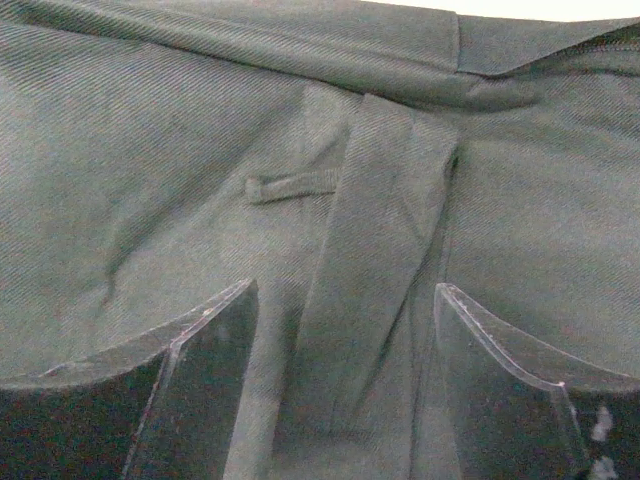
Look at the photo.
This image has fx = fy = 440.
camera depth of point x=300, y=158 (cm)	17.6
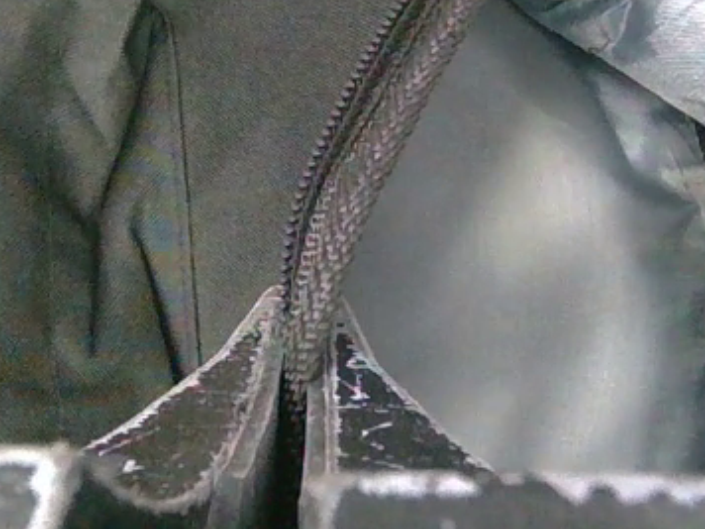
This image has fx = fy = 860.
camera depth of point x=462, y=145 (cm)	27.1
